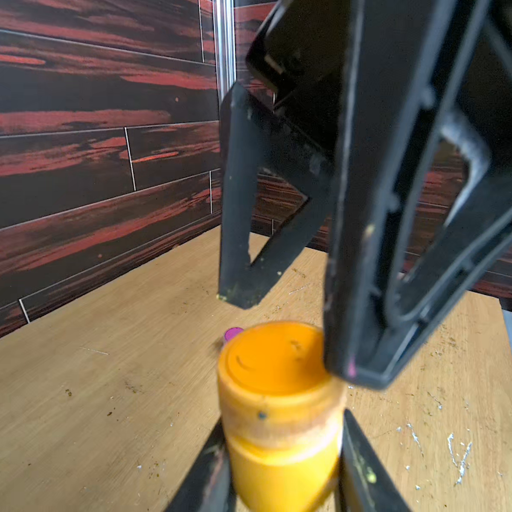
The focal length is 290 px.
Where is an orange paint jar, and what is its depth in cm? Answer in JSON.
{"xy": [282, 470], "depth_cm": 6.6}
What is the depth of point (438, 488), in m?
0.284
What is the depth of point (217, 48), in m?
0.660
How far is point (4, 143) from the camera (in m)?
0.376
